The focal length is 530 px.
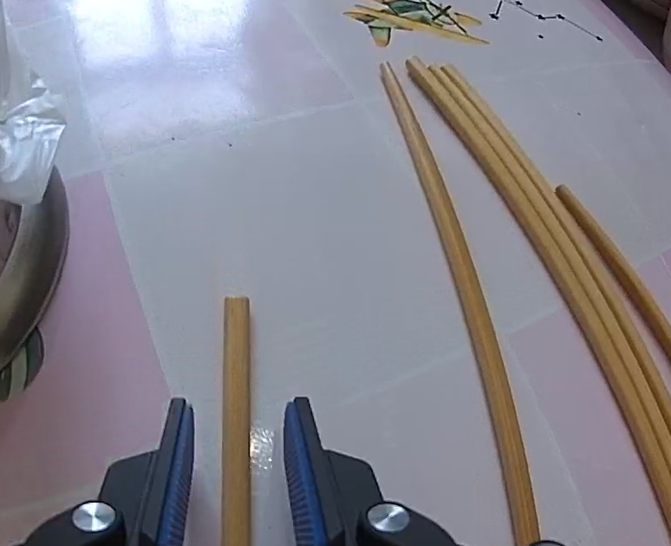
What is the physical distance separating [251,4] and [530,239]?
15.6cm

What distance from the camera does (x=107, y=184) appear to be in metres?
0.160

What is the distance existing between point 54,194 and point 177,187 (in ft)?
0.131

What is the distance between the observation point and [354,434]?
13.9 cm

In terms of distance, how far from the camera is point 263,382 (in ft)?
0.461

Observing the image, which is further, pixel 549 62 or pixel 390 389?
pixel 549 62

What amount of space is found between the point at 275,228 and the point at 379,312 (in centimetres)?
4.1

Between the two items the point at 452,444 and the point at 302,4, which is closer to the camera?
the point at 452,444

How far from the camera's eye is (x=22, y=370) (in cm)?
12.7

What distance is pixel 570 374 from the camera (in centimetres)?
16.1

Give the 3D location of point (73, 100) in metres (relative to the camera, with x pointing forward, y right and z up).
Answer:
(0.175, -0.096, 0.066)

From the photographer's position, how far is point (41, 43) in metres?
0.188

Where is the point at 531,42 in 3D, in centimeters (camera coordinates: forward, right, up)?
(24.9, 10.7, 11.9)

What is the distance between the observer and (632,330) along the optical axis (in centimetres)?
17.0

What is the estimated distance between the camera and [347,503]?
0.278 ft

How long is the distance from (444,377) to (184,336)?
2.96 inches

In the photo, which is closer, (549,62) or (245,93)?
(245,93)

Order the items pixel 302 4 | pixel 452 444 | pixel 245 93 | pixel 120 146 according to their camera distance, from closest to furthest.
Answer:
pixel 452 444 → pixel 120 146 → pixel 245 93 → pixel 302 4

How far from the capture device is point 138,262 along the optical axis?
0.490 feet

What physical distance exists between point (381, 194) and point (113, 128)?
9.6 cm

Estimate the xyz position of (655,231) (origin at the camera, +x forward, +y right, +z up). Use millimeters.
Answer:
(202, 141, 19)

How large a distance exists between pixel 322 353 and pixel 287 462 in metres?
0.040

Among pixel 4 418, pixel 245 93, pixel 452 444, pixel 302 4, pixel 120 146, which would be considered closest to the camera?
pixel 4 418
